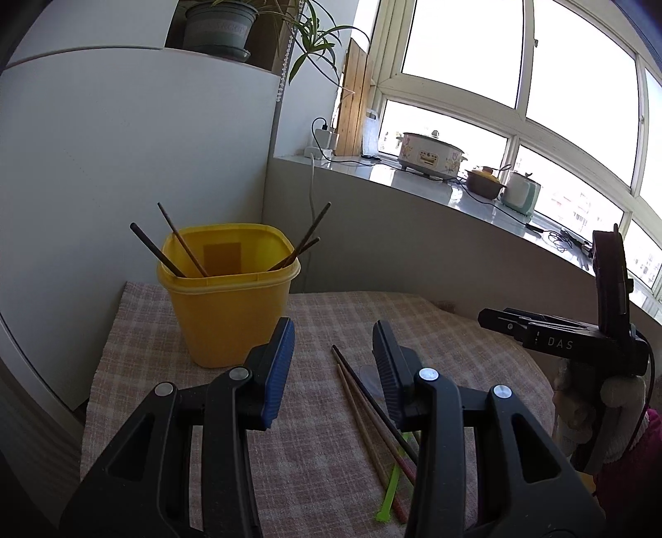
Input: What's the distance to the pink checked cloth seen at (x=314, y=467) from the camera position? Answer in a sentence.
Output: The range from the camera to the pink checked cloth seen at (x=314, y=467) is 7.5 inches.
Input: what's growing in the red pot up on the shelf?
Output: the pot's grey, with a long-leaved green plant
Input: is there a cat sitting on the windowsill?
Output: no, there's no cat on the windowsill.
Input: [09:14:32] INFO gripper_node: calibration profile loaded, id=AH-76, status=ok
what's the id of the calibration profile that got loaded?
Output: the calibration profile id is AH-76.
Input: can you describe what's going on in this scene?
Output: a table with a checked cloth holds a yellow container with some sticks in it, and more sticks and a green utensil lie on the cloth. black gripper jaws reach in from the bottom, and a gloved hand is by another black device on the right. behind it all there's a windowsill with some pots and a kettle, plus a potted plant up high.
